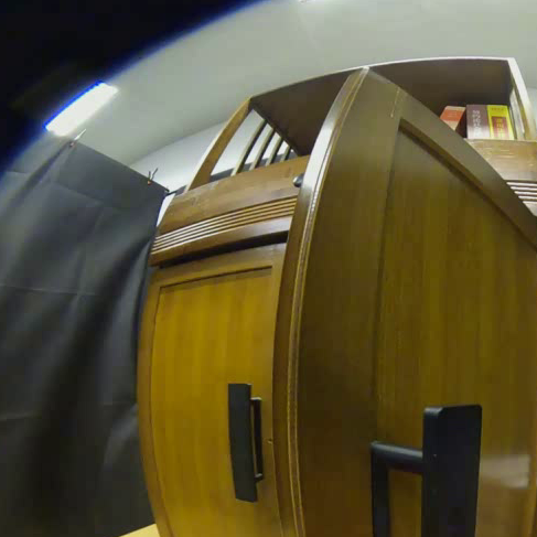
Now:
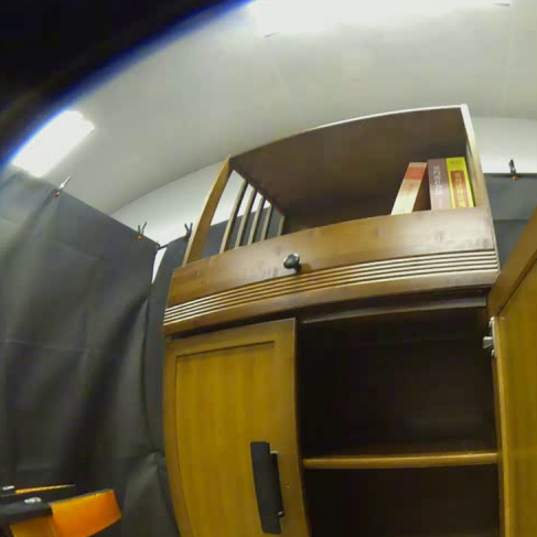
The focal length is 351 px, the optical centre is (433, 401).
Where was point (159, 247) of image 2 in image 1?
[168, 193]
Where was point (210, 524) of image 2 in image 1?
[180, 483]
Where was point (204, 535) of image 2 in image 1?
[174, 496]
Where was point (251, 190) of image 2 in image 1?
[269, 129]
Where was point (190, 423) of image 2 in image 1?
[166, 364]
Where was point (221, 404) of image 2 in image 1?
[201, 341]
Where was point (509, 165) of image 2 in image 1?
out of view
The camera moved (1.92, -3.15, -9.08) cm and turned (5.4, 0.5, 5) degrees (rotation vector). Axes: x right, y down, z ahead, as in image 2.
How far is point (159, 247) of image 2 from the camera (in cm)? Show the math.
Same point in image 1: (168, 193)
Lens distortion: too large to triangulate
Depth by eye ≈ 108.4 cm
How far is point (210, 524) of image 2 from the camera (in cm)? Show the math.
Same point in image 1: (180, 483)
Lens distortion: too large to triangulate
Depth by eye ≈ 47.4 cm
